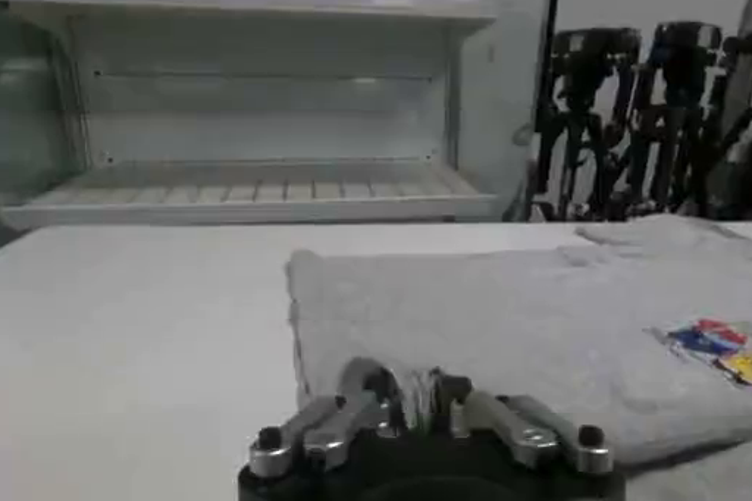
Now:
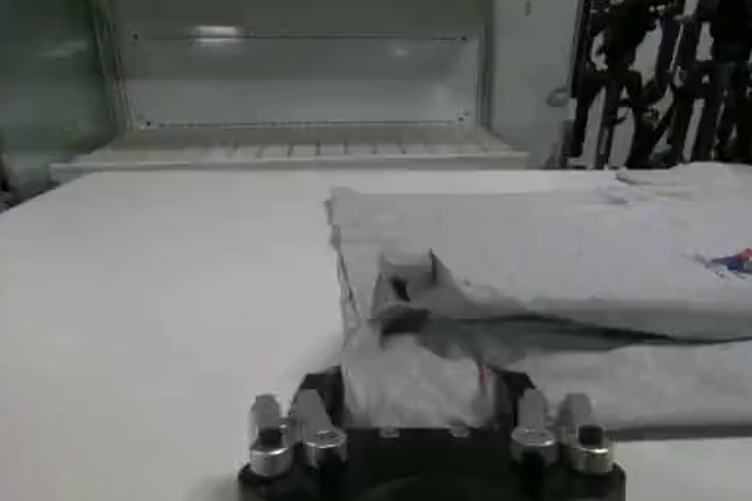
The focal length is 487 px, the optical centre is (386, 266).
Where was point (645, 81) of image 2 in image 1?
[604, 124]
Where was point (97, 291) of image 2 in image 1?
[31, 386]
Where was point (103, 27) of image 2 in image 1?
[64, 63]
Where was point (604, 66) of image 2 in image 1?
[565, 109]
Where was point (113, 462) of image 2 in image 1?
out of view
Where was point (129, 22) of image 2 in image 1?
[92, 59]
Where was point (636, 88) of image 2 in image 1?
[596, 131]
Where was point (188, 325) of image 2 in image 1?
[127, 429]
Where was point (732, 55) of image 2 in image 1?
[684, 99]
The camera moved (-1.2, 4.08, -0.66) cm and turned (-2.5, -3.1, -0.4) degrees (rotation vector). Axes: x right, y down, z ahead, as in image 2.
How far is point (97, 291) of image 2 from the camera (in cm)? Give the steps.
In image 1: (31, 386)
Lens distortion: small
Corrected for the turn = (31, 386) rotated by (2.5, 3.1, 0.4) degrees = (72, 357)
Parallax in y = 357 - 291 = 66 px
Pixels from centre = 357 - 266 = 91 px
Depth = (focal length * move down - pixels from centre * move ahead) / parallax = (487 * 4.08 - 91 * (-0.66)) / 66 = (1986.96 - (-60.06)) / 66 = 2047.02 / 66 = 31.0 cm
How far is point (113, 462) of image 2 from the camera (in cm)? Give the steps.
In image 1: out of view, so can't triangulate
Estimated depth ≈ 18.6 cm
